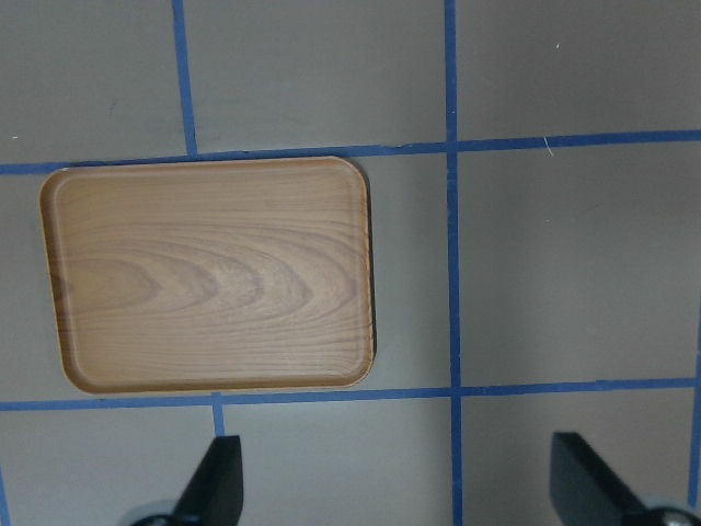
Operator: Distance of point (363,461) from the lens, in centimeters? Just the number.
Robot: 52.0
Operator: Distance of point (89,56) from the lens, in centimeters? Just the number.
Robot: 45.8
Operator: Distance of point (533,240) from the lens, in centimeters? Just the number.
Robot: 47.9
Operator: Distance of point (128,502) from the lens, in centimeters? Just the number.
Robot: 53.3
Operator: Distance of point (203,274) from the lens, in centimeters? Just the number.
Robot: 48.8
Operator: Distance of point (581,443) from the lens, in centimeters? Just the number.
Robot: 13.8
